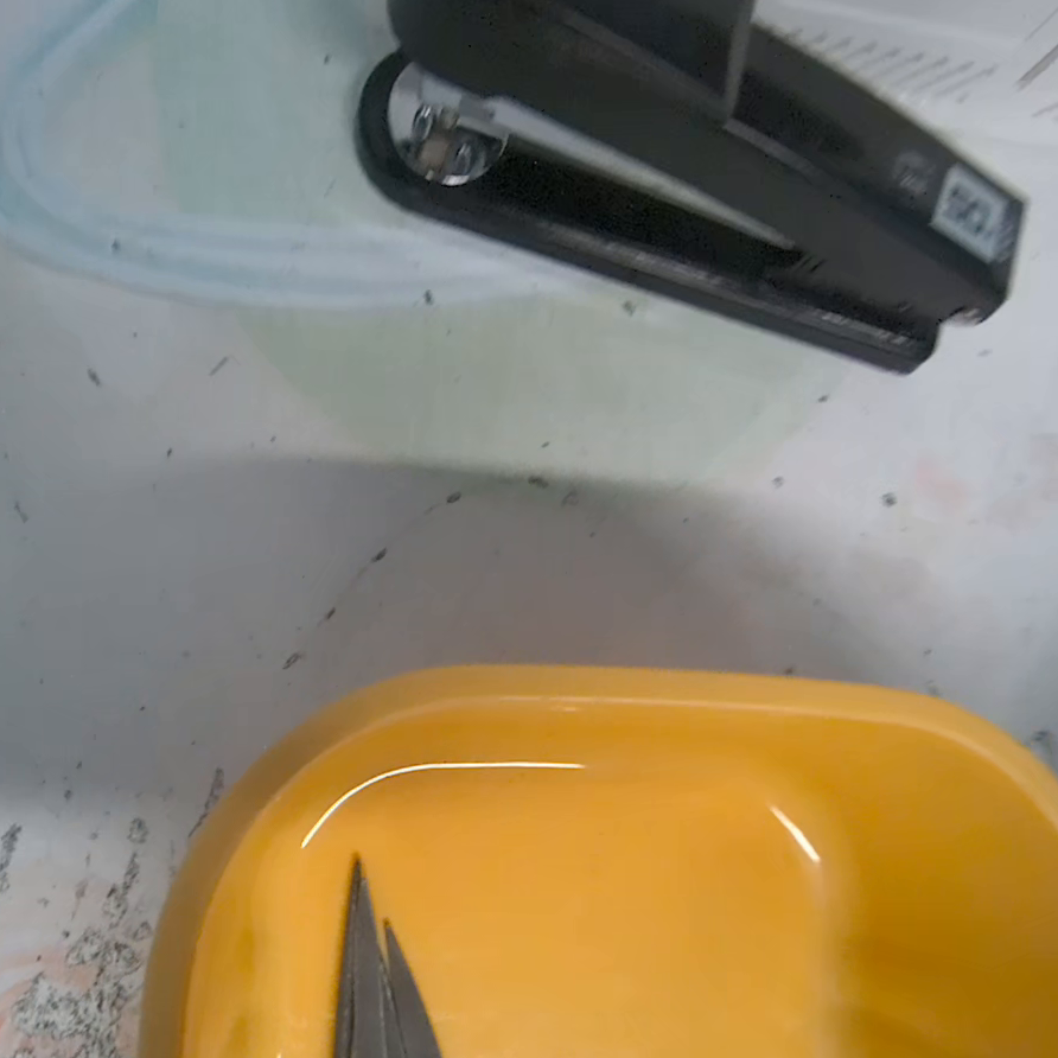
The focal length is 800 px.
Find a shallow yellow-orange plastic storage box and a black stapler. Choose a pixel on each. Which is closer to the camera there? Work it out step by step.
Shallow yellow-orange plastic storage box: at (773, 897), depth ≈ 19.2 cm
Black stapler: at (592, 116), depth ≈ 15.4 cm
Comparison: 15.4 < 19.2
Closer to the camera: black stapler
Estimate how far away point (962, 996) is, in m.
0.163
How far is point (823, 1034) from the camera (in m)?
0.191
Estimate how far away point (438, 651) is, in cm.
18.8
